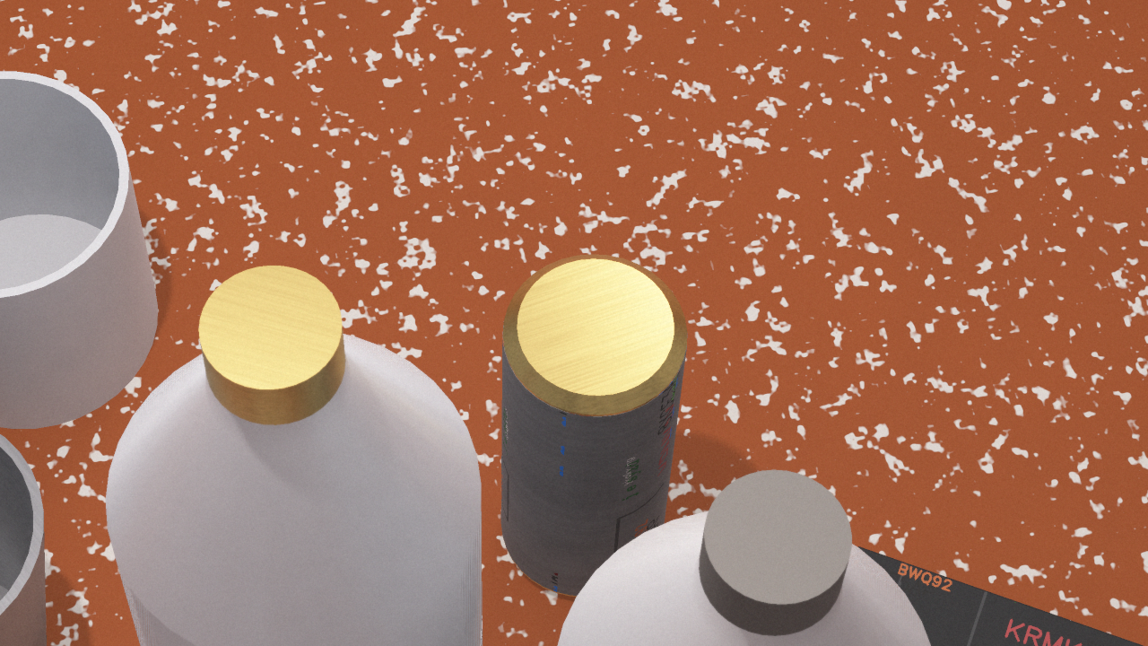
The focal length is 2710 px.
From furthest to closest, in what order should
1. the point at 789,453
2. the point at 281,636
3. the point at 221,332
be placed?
the point at 789,453 → the point at 281,636 → the point at 221,332

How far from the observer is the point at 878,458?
2.976ft

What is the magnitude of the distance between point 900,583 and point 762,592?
0.306m

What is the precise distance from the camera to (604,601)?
23.91 inches

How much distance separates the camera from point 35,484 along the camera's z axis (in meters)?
0.793

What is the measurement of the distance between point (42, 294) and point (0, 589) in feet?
0.336

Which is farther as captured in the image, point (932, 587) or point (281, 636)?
point (932, 587)

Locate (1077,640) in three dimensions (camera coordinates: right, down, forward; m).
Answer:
(0.154, 0.097, 0.832)

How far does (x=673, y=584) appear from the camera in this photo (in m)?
0.578

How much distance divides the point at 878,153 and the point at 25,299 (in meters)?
0.312

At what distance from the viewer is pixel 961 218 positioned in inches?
37.61

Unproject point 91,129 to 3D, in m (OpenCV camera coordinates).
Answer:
(-0.156, -0.062, 0.877)

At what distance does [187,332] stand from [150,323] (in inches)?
0.64

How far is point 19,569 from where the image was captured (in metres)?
0.851

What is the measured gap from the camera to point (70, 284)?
840 millimetres

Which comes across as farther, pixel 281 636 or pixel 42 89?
pixel 42 89

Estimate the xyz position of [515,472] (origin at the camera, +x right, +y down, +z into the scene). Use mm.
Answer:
(-18, 45, 824)

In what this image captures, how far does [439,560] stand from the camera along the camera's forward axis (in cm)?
62.2

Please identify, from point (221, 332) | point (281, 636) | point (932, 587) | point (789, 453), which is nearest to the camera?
point (221, 332)

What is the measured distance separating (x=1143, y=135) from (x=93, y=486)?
0.391 m

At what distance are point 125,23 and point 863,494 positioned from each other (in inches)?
12.59

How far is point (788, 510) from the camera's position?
551 millimetres
